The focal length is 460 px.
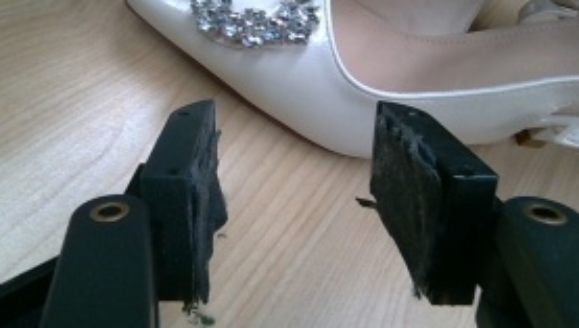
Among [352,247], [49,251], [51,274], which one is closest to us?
[51,274]

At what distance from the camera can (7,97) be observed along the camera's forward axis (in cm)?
13.9

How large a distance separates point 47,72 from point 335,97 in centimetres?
10.0

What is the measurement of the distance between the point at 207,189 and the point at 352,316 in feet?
0.323

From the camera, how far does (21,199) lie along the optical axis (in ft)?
0.434

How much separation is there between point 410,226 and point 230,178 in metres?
0.086

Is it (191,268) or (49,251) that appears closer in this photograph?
(191,268)

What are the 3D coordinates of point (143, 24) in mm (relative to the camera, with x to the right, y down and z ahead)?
(-57, -54, 169)

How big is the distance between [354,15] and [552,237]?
0.145 metres

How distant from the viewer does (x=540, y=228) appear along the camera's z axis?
0.070 meters

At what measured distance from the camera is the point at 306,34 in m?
0.143

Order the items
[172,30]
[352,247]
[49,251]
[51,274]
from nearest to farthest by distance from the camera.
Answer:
[51,274] → [49,251] → [172,30] → [352,247]

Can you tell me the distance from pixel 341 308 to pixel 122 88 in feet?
0.363

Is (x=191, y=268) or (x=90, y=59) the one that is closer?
(x=191, y=268)

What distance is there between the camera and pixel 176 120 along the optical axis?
9.4 centimetres

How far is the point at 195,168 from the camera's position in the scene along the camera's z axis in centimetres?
8.0

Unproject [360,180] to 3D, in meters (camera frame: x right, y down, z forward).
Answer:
(0.028, 0.006, 0.188)

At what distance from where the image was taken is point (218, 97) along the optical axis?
6.80 inches

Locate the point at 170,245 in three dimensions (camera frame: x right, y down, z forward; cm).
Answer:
(-2.0, 1.4, 7.5)

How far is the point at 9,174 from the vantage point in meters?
0.133

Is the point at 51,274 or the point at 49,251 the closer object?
the point at 51,274

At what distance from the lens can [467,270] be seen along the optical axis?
3.28 inches
